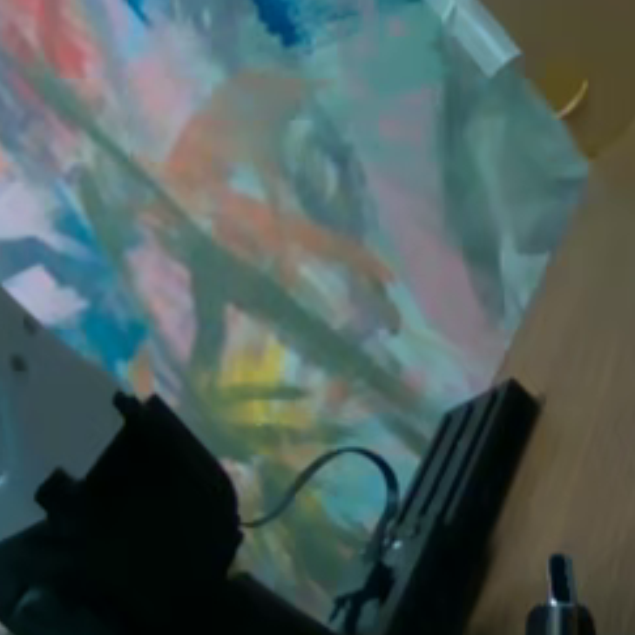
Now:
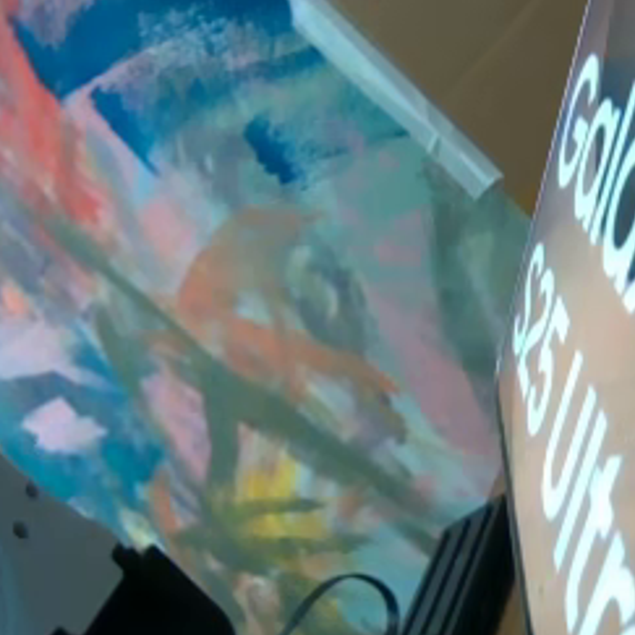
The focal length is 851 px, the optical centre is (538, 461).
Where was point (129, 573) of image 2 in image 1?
[130, 420]
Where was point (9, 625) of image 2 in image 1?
[6, 461]
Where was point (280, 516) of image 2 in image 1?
[266, 403]
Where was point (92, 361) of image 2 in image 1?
[75, 229]
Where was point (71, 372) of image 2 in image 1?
[52, 239]
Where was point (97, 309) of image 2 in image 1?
[81, 172]
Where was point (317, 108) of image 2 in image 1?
out of view
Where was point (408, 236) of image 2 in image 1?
[416, 113]
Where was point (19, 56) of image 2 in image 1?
out of view
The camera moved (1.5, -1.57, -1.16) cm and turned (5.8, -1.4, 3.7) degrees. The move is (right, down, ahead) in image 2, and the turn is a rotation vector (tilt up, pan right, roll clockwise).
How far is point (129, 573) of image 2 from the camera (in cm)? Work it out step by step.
Match in image 1: (130, 420)
Lens distortion: small
Corrected for the turn = (130, 420) rotated by (-5.8, 1.4, -3.7) degrees = (156, 532)
Disparity in y = 532 - 573 = -41 px
Pixels from centre = 532 - 461 = 71 px
Depth = (focal length · move down - pixels from centre · move ahead) / disparity = (851 · (-1.57) - 71 · (-1.16)) / (-41) = (-1336.07 - (-82.36)) / (-41) = -1253.71 / (-41) = 30.6 cm
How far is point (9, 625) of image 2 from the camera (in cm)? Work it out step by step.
Match in image 1: (6, 461)
Lens distortion: too large to triangulate
Depth ≈ 27.0 cm
